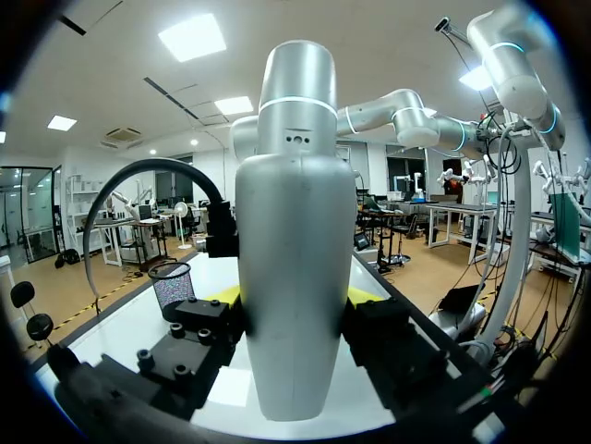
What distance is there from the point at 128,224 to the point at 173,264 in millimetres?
2849

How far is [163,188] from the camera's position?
4.971 m

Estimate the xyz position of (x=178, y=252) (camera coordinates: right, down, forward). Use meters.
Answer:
(-2.312, 0.713, 3.333)

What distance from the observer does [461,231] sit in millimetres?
3258

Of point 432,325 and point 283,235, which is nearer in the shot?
point 283,235

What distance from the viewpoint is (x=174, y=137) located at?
3726 millimetres

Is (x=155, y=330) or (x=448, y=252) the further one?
(x=448, y=252)

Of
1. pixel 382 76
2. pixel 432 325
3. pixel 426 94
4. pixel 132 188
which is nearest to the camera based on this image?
pixel 432 325

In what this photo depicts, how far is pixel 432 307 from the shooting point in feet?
4.095

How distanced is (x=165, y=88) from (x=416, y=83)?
371.4 cm

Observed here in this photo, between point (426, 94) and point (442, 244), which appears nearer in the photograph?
point (426, 94)

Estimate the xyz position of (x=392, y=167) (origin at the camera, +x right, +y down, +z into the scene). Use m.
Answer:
(2.782, -1.373, 4.950)

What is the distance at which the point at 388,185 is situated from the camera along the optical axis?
5000 mm

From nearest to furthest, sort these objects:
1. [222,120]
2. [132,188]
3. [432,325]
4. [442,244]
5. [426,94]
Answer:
[432,325]
[426,94]
[442,244]
[222,120]
[132,188]

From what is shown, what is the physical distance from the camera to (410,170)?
16.174 feet

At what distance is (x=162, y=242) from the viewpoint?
347.6cm

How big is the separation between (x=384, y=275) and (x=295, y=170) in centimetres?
240.7

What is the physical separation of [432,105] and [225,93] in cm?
378.4

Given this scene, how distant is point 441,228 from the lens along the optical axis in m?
3.838

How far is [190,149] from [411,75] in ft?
18.426

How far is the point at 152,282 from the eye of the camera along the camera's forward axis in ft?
0.867

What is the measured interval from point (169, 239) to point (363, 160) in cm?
577.3

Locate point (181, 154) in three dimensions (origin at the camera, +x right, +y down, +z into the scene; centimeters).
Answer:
(-355.6, -194.0, 513.6)
